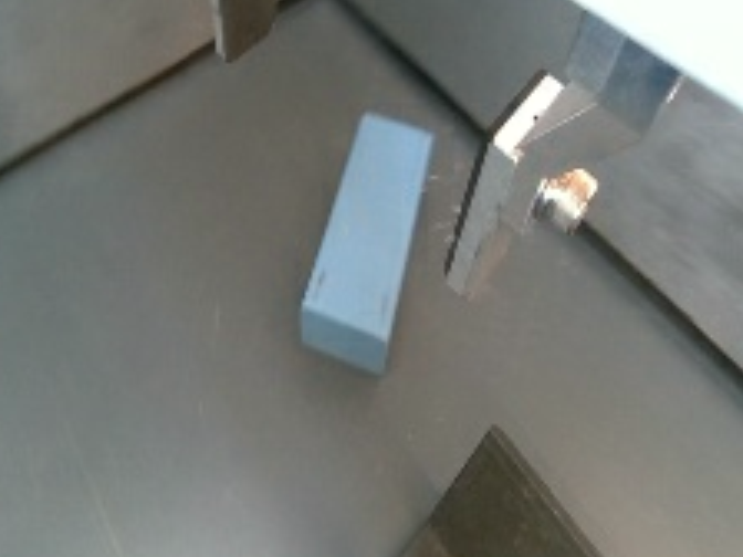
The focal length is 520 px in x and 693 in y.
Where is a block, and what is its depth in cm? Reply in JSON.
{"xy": [349, 303], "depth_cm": 22.9}
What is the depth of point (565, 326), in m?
0.255
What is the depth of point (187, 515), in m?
0.212
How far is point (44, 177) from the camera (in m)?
0.295
